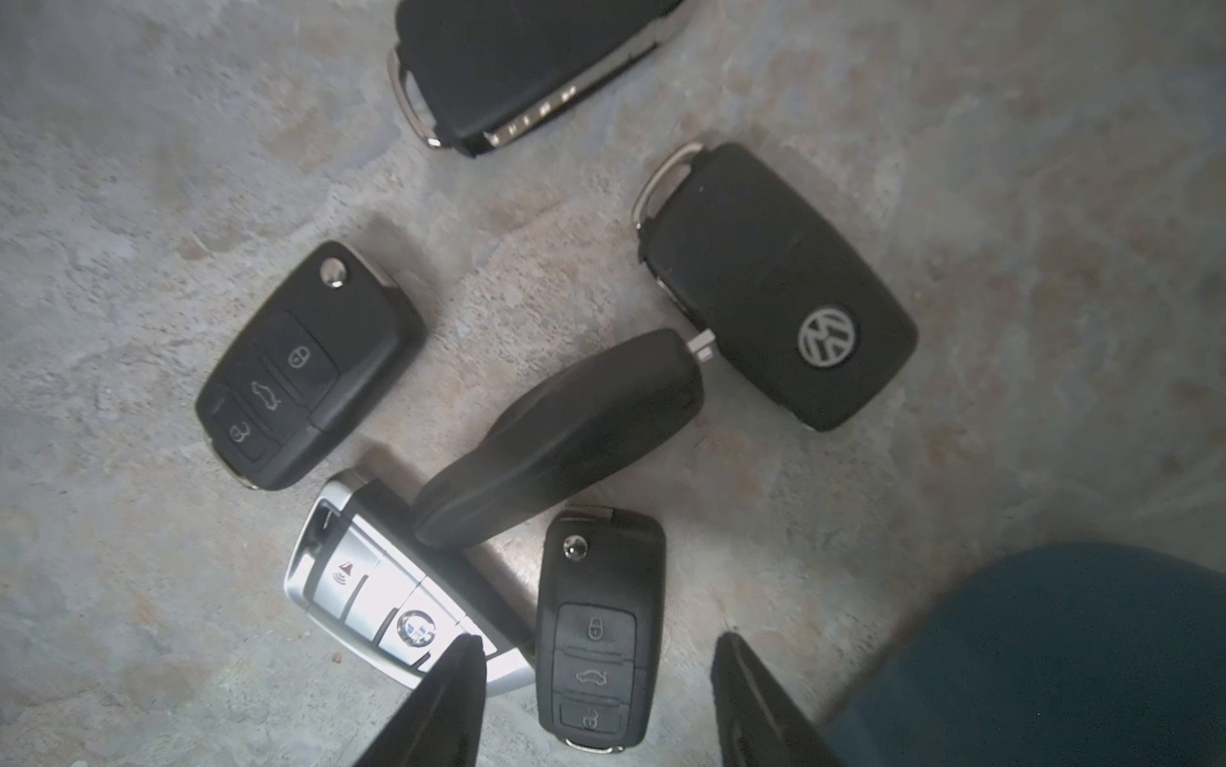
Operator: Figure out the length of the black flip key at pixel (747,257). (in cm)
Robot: I'd say 7.3 centimeters.
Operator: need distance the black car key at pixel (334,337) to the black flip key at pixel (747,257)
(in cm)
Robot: Best guess: 10.4 centimeters.
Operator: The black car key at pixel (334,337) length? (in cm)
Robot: Estimated 6.8 centimeters.
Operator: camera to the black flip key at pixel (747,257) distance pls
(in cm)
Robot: Depth: 9.9 centimeters.
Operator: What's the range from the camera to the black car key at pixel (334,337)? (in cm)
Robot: Roughly 11.1 centimeters.
